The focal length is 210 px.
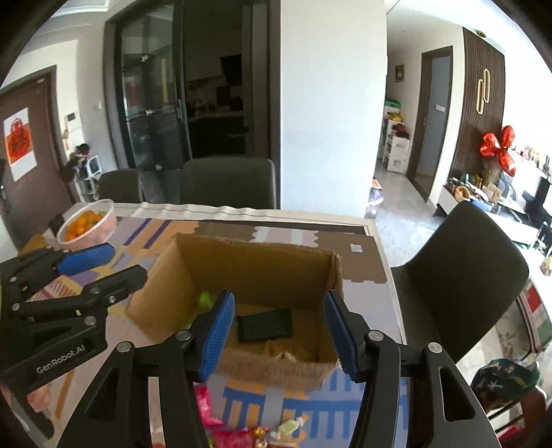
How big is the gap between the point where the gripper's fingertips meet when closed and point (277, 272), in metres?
0.17

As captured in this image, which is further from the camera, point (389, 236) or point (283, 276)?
point (389, 236)

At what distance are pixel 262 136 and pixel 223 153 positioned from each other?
7.089ft

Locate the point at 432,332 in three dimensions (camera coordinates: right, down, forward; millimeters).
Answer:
(493, 308, 504)

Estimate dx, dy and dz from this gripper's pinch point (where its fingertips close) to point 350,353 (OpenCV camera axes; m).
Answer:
(0.027, 0.009, -0.058)

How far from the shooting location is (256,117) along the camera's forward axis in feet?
4.28

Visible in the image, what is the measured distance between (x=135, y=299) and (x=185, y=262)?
126mm

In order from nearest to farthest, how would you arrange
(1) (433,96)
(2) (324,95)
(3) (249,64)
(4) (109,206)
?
(4) (109,206) → (2) (324,95) → (3) (249,64) → (1) (433,96)

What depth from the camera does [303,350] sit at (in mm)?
288

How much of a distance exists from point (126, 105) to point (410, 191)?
340.2 cm

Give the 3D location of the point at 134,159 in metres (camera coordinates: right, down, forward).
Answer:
(-1.333, -0.715, 1.526)

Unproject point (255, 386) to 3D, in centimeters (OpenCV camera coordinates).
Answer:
(-3.5, 21.6, 25.2)

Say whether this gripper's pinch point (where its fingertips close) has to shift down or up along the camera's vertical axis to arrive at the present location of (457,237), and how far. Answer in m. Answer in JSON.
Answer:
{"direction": "up", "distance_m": 0.036}

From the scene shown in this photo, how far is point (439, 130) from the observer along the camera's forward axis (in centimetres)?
213.1

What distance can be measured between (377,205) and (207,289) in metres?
1.82

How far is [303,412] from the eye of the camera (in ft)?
0.72

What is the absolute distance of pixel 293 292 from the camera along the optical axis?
317 millimetres

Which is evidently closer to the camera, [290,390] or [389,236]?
[290,390]

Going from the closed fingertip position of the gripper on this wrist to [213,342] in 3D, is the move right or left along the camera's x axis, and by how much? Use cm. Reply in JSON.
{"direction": "left", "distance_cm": 2.9}

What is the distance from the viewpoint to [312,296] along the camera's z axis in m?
0.32

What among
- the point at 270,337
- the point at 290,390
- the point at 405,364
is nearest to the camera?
the point at 405,364

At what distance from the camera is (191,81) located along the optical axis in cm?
263.5

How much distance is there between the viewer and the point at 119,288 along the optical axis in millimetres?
111

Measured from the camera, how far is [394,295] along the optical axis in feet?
1.23

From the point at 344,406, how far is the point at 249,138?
5.344 ft

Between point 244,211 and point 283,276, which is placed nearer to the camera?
point 283,276

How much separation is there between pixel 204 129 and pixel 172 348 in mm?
3657
